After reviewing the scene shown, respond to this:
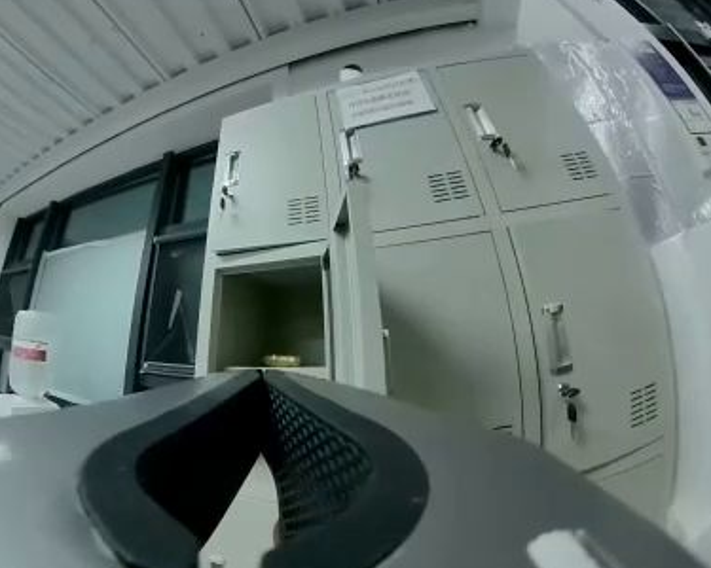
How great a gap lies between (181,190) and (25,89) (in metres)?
1.55

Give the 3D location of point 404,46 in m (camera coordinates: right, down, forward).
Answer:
(0.339, -1.219, 1.251)

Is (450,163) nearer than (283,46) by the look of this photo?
Yes

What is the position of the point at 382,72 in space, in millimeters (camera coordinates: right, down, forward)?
(99, -536, 642)

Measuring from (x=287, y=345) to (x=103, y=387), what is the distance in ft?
4.69

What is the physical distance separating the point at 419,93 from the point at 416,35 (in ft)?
3.68

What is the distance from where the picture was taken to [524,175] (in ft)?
1.74

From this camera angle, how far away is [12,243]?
178.2cm

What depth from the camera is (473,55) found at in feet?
2.05

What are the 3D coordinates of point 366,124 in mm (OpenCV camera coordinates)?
(41, -361, 606)

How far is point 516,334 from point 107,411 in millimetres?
528

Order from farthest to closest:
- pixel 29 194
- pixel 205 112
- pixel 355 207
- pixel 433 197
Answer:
pixel 29 194, pixel 205 112, pixel 433 197, pixel 355 207

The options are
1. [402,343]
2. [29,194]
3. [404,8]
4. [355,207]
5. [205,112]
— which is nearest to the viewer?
[355,207]

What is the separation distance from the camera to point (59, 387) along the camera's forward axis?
133.9 cm

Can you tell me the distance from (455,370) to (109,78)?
7.891 ft

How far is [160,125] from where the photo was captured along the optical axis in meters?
1.39

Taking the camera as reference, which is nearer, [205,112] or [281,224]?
[281,224]

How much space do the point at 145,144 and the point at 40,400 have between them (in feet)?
5.85

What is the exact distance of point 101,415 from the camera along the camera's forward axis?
0.172 feet

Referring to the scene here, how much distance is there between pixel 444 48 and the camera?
3.967 feet

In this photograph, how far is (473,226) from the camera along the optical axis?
0.52 meters

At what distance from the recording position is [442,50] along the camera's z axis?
1208mm
